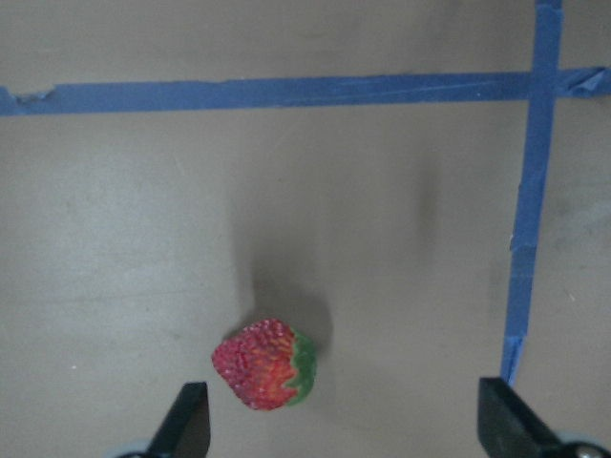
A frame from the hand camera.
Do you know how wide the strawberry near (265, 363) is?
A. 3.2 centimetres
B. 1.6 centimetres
A. 3.2 centimetres
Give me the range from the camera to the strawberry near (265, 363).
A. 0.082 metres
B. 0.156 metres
B. 0.156 metres
